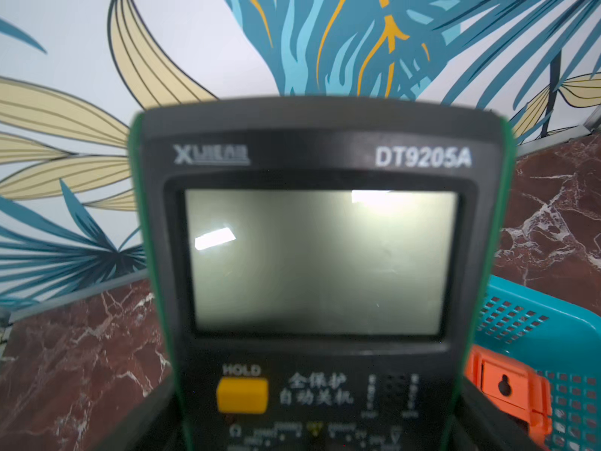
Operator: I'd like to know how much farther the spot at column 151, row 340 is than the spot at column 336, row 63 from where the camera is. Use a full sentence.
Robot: The depth of the spot at column 151, row 340 exceeds that of the spot at column 336, row 63 by 14.6 cm.
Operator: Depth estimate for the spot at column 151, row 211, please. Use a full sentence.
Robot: Measured from the camera, the spot at column 151, row 211 is 5.7 cm away.
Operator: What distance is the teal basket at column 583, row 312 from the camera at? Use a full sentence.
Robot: In camera coordinates, the teal basket at column 583, row 312 has a depth of 22.3 cm.
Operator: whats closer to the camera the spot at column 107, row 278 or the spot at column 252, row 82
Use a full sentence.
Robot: Comparing the spot at column 107, row 278 and the spot at column 252, row 82, the smaller distance from the camera belongs to the spot at column 252, row 82.
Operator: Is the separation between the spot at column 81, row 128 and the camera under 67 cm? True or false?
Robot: true
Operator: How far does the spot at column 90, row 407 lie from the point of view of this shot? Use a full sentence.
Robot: The range from the camera to the spot at column 90, row 407 is 40.2 cm.
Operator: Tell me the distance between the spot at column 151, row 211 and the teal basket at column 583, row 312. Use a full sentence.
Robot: The 3D distance between the spot at column 151, row 211 and the teal basket at column 583, row 312 comes to 34.8 cm.
